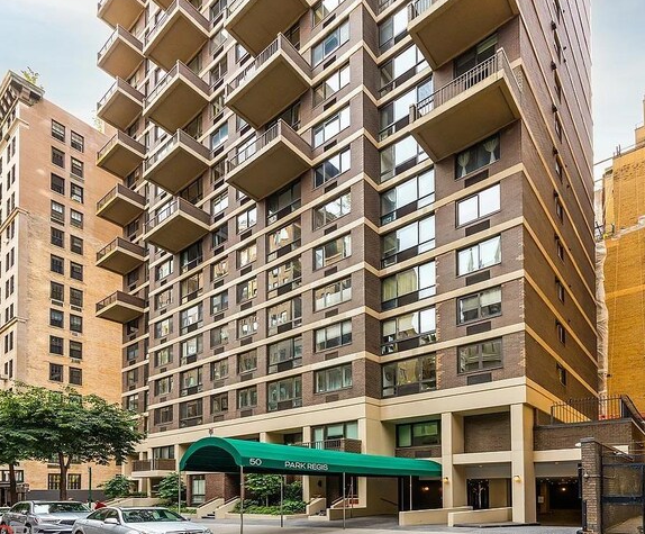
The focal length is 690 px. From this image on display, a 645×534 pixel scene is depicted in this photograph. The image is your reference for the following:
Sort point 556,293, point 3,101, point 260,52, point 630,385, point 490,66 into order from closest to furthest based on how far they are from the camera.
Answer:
point 490,66 → point 556,293 → point 260,52 → point 630,385 → point 3,101

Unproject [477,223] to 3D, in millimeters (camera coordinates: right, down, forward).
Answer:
(7106, -2017, 31629)

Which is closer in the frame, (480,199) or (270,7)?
(480,199)

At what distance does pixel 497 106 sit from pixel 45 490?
53.3 metres

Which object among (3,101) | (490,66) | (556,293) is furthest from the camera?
(3,101)

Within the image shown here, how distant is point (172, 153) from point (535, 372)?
28454 millimetres

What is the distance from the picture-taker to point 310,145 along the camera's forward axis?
38.8 metres

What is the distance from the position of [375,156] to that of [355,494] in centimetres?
1717

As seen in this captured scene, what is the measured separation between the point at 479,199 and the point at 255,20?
18.6 metres

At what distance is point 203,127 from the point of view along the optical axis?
49.4 m

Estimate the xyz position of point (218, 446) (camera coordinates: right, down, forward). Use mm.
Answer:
(-3329, 5756, 22103)

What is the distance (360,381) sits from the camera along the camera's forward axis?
3370 centimetres

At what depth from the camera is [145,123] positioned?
192 ft

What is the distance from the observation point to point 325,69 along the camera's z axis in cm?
3851

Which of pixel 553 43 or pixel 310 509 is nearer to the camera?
pixel 310 509

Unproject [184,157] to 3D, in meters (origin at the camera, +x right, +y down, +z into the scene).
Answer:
(-9.51, -7.53, 47.42)

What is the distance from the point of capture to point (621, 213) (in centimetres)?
6033

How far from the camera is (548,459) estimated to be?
29328mm

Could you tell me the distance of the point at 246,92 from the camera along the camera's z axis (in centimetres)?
4036

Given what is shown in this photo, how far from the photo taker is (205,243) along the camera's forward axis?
4775 centimetres

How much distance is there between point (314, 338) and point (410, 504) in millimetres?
9970

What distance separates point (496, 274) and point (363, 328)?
23.6 ft

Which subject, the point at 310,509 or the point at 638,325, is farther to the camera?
the point at 638,325
